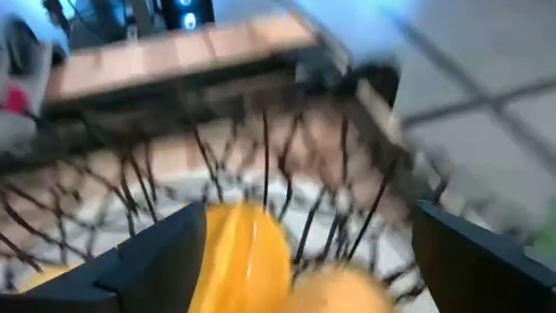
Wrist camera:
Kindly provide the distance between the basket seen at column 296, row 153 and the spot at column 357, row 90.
Around 9.0 cm, point to point.
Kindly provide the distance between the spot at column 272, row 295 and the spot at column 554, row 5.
Around 290.6 cm, point to point.
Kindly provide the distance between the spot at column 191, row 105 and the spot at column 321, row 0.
Around 222.8 cm, point to point.
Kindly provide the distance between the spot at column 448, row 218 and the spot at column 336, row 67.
Around 28.2 cm, point to point.
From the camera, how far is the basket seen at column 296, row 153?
Looks like 31.4 cm.
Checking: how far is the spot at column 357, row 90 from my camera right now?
The spot at column 357, row 90 sits about 33.9 cm away.
